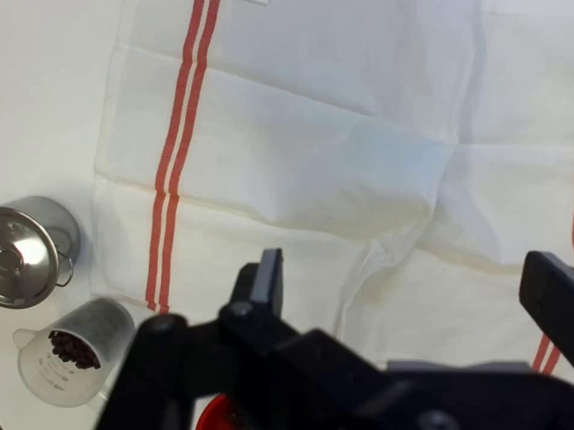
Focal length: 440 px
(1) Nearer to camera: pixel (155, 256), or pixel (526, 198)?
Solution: Looks like pixel (526, 198).
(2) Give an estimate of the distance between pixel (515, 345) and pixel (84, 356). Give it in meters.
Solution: It's about 0.451 m.
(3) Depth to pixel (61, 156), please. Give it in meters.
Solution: Maybe 0.484 m.
